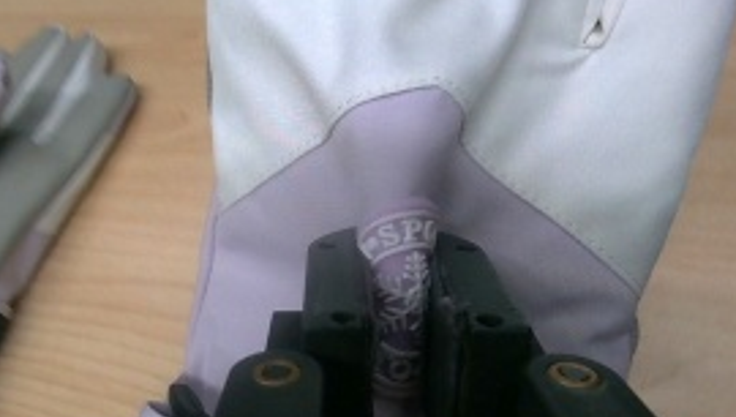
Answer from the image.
For this image, determine the depth of the glove seen at column 478, row 64. Answer in millimetres. -> 113 millimetres
Tell me how far into the scene the point at column 691, row 298 sits, measured from the camera. Answer in millimetres. -> 219 millimetres
Looking at this photo, is the point at column 134, row 372 or the point at column 314, row 85 farther from where the picture was taken? -> the point at column 134, row 372
From the camera, how far is the point at column 276, row 263 (millimetres)? -> 128 millimetres
